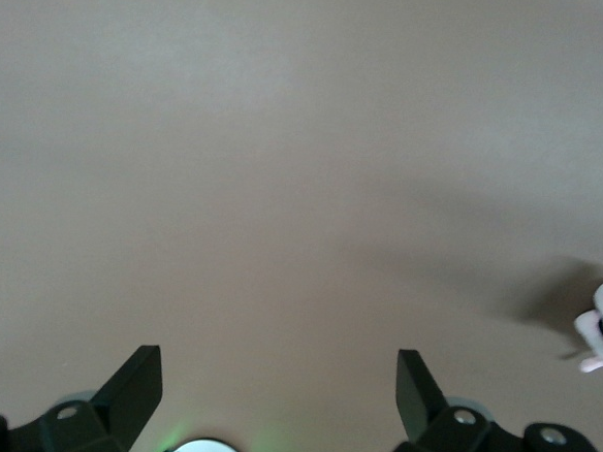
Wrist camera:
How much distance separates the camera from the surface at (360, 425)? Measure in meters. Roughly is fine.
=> 0.67 m
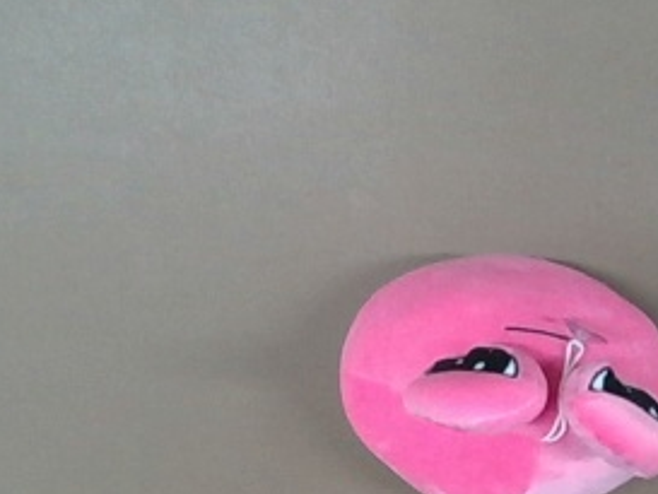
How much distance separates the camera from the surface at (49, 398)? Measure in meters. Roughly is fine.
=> 0.64 m
